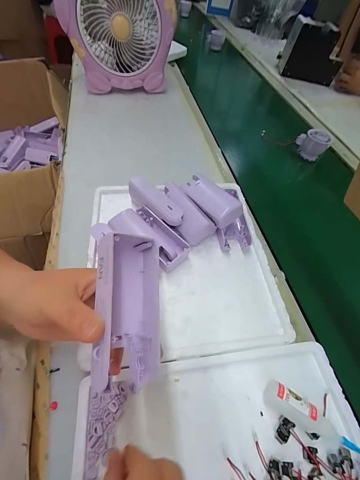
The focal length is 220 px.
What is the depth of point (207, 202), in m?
0.33
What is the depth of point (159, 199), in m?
0.32
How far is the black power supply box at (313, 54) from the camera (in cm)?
79.1
